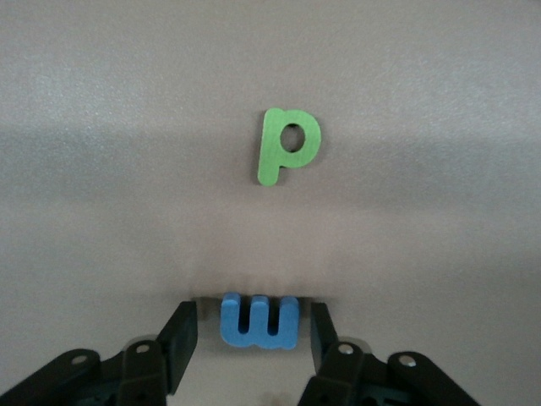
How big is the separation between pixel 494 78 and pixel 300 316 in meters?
0.133

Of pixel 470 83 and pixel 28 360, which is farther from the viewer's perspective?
pixel 28 360

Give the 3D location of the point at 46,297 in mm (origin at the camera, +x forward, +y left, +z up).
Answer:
(153, 106, -43)

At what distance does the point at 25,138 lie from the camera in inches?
5.45

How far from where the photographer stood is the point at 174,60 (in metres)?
0.133

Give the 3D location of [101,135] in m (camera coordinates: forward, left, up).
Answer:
(0.138, 0.073, 0.030)

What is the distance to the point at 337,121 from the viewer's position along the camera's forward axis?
0.451 feet

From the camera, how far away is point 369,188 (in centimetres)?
14.3

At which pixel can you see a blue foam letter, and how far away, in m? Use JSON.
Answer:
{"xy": [258, 320], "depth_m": 0.146}

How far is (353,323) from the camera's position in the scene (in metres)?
0.156

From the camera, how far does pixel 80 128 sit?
138 mm

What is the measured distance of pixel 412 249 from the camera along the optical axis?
0.488 ft

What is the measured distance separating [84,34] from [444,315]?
20.0 cm

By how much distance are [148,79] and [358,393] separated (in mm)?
138

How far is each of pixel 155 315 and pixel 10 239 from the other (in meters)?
0.073

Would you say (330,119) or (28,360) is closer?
(330,119)

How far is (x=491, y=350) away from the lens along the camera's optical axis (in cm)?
15.9
